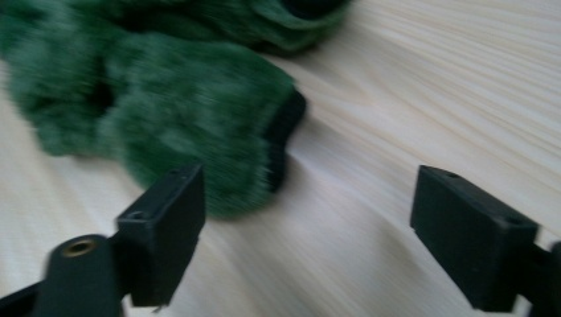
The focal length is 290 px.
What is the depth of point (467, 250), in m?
0.07
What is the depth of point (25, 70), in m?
0.12
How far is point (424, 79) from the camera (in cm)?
15.6
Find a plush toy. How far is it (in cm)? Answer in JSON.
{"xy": [144, 87], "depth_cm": 11.2}
